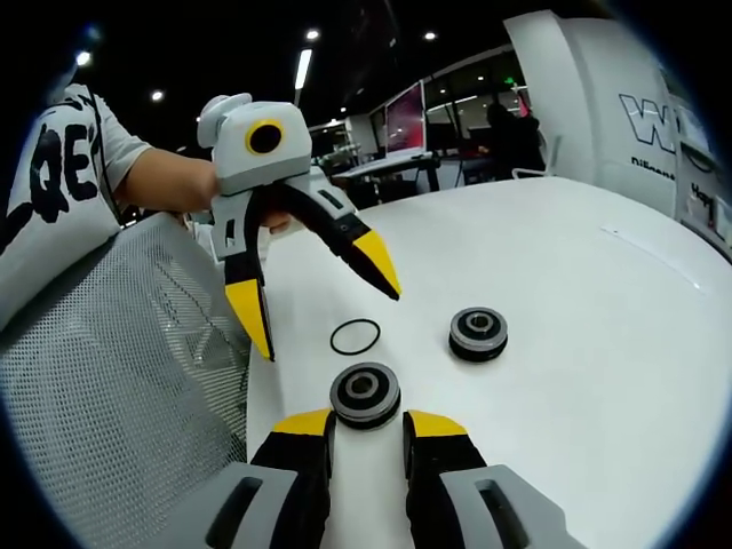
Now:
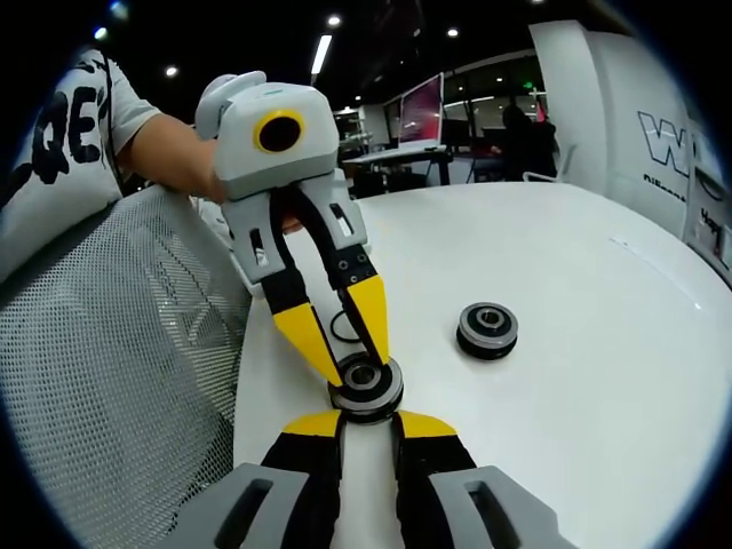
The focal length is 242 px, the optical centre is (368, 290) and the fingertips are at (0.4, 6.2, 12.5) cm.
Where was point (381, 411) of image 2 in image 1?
[381, 417]
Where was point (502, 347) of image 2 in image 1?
[493, 348]
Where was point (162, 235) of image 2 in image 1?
[163, 262]
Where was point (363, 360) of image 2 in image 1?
[361, 371]
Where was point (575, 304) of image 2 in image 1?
[567, 299]
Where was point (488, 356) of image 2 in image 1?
[480, 358]
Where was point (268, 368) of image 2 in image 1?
[275, 385]
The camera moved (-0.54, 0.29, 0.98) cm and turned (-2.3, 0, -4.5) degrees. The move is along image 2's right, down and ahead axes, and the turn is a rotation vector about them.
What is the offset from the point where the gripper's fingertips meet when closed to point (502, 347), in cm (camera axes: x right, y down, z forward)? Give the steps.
In image 1: (493, 348)
Lens distortion: too large to triangulate
Estimated depth ≈ 13.1 cm
Right of the camera ≈ 8.3 cm
Down from the camera ≈ 3.5 cm
From the fingertips = (right, down, depth) - fingertips = (8.3, 3.5, 13.1) - (0.4, 6.2, 12.5) = (7.9, -2.7, 0.6) cm
Between the fingers? no
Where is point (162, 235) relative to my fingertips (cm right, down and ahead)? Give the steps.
In image 1: (163, 262)
Lens distortion: too large to triangulate
Estimated depth ≈ 17.2 cm
Right of the camera ≈ -20.5 cm
Down from the camera ≈ -5.5 cm
From the fingertips = (right, down, depth) - fingertips = (-20.5, -5.5, 17.2) - (0.4, 6.2, 12.5) = (-20.9, -11.7, 4.7) cm
Between the fingers? no
